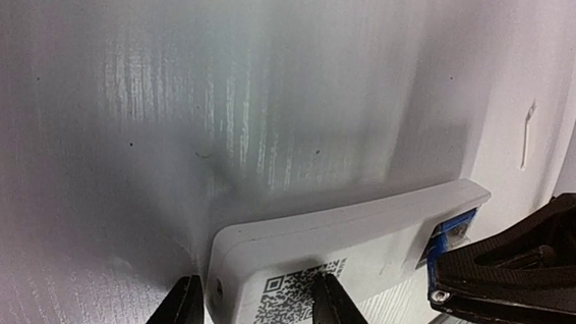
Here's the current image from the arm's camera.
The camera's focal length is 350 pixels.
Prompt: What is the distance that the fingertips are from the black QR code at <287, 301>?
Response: 10 millimetres.

